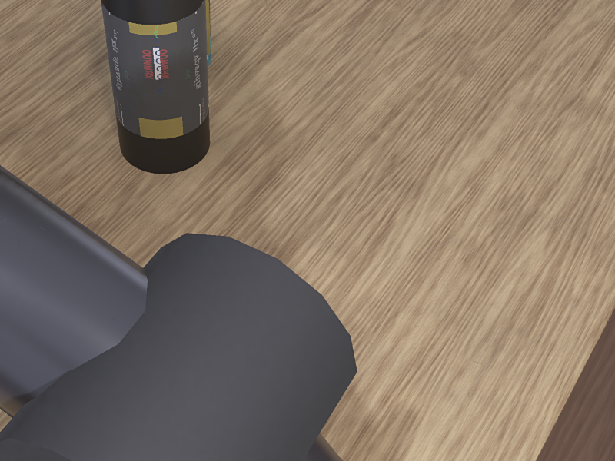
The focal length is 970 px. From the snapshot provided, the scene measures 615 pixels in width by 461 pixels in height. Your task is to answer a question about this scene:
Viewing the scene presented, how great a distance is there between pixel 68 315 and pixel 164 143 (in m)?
0.453

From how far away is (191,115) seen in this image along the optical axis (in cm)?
76.2

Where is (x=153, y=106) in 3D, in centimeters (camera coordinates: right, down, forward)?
(-11.8, -9.5, 74.0)

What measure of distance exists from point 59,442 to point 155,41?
0.446 m

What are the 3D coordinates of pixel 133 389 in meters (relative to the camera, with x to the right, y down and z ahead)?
(-0.056, 0.051, 0.311)

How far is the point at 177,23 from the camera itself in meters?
0.689

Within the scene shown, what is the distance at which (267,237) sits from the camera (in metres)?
0.756

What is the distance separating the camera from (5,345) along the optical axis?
329 millimetres

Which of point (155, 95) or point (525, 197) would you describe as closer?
point (155, 95)

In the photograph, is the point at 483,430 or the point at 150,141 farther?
the point at 150,141

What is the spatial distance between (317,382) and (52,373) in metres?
0.091

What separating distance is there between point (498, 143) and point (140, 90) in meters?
0.314

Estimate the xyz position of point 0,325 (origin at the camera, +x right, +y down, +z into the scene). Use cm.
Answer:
(-10.4, 3.2, 32.8)

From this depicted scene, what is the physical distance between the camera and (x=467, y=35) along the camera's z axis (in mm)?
940

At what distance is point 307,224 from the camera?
0.768 metres

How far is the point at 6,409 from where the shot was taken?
344 millimetres

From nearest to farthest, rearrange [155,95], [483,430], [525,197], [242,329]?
[242,329] → [483,430] → [155,95] → [525,197]

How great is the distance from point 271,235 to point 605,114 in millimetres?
336

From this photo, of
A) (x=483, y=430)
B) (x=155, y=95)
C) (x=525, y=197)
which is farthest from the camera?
(x=525, y=197)

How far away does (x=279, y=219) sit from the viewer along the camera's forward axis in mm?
770

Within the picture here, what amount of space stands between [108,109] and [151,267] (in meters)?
0.509

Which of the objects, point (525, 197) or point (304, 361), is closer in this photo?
point (304, 361)

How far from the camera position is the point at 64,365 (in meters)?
0.325
